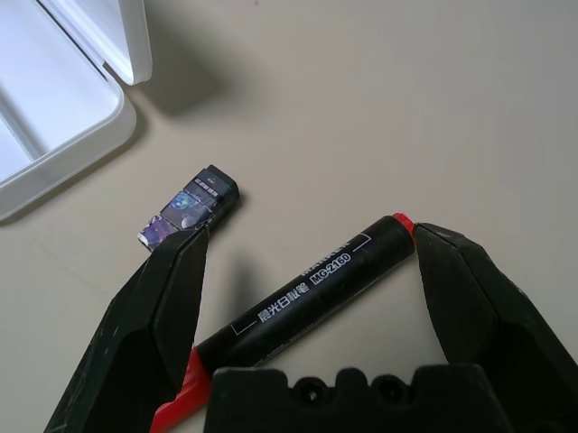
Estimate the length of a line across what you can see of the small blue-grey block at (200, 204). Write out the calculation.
Real size ≈ 4.1 cm
Edges: (153, 249), (229, 177)
Apparent size = √((229 - 153)² + (249 - 177)²) = 105 px
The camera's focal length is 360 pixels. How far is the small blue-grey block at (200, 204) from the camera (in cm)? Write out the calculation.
Depth = focal length × real size / apparent size = 360 × 4.1 / 105 = 14.1 cm
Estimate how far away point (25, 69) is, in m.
0.18
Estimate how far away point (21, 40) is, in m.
0.18
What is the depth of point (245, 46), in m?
0.19
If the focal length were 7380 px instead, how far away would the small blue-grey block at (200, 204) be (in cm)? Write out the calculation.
Depth = focal length × real size / apparent size = 7380 × 4.1 / 105 = 288.2 cm
